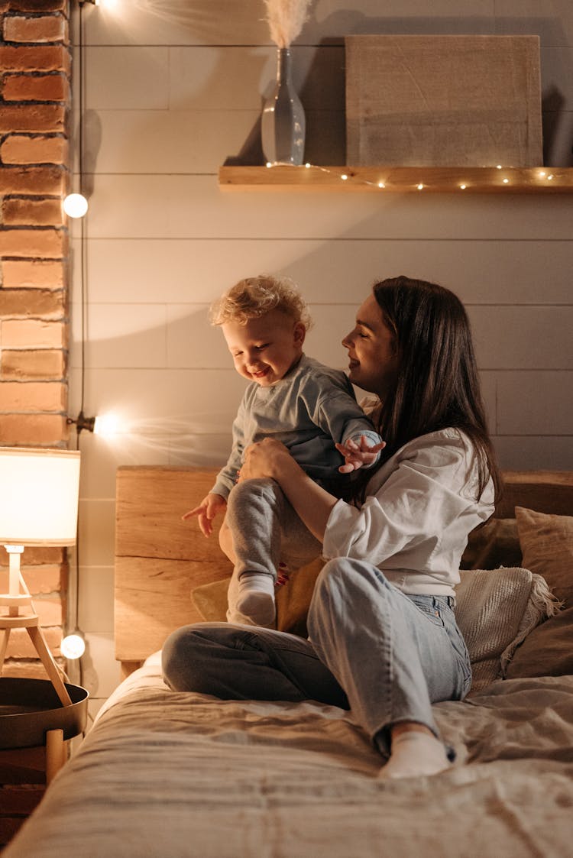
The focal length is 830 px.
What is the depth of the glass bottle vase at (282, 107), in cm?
247.1
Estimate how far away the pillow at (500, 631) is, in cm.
178.2
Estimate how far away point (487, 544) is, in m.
2.088
